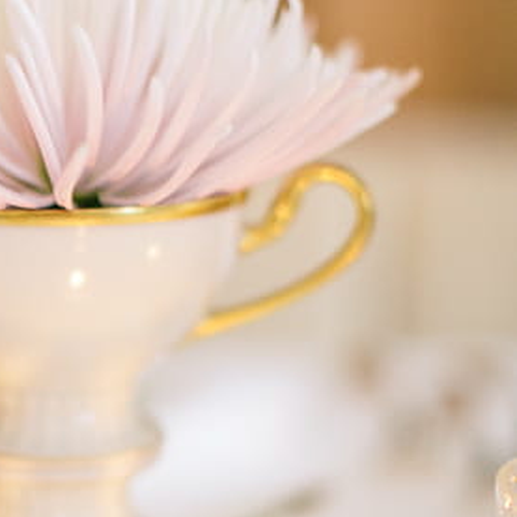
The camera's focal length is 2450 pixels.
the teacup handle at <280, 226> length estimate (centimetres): 5.2
